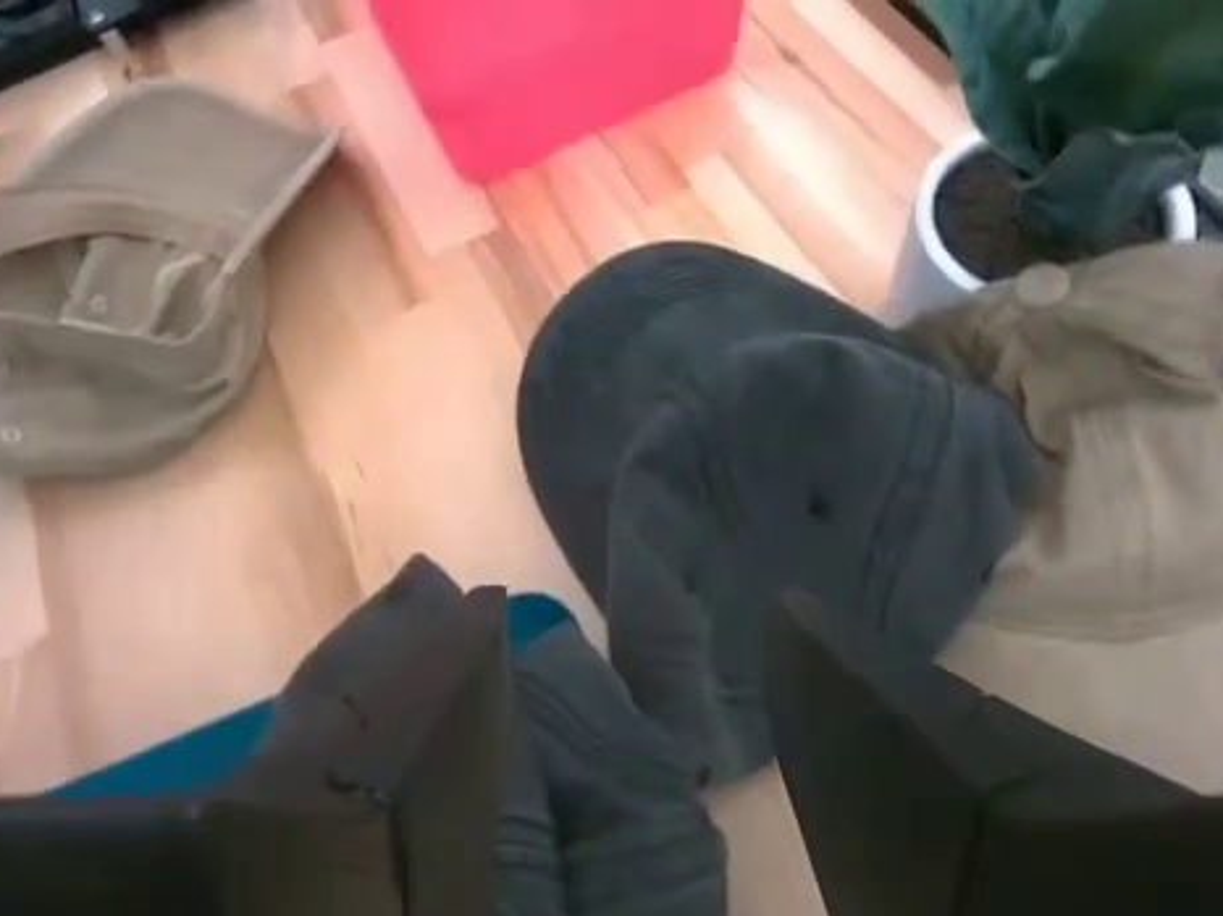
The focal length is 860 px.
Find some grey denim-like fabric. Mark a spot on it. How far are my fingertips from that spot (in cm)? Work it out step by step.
Where the fingertips would meet: at (644, 624), depth ≈ 10.9 cm
Grey denim-like fabric: at (765, 458), depth ≈ 30.6 cm
Forward = object depth − fingertip depth = 30.6 − 10.9 = 19.7 cm
Right of the fingertips ≈ 6.3 cm
Down from the fingertips ≈ -2.6 cm
Straight-line distance = √(forward² + right² + down²) = √(19.7² + 6.3² + (-2.6)²) = 20.8 cm
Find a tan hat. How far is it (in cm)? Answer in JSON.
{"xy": [30, 339], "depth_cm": 38.9}
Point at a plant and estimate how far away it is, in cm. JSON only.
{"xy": [1114, 82], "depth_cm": 20.7}
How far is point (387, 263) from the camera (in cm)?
45.3
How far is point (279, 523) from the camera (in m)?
0.40
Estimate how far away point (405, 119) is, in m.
0.50
